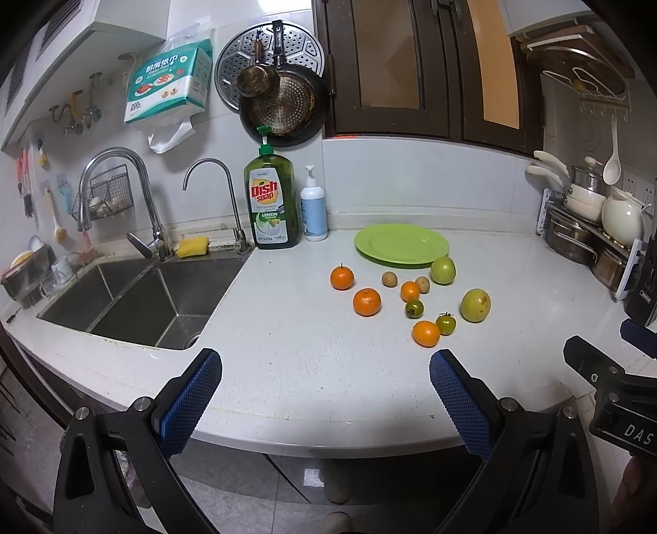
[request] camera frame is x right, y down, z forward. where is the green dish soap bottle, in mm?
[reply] (-125, -225, 506)
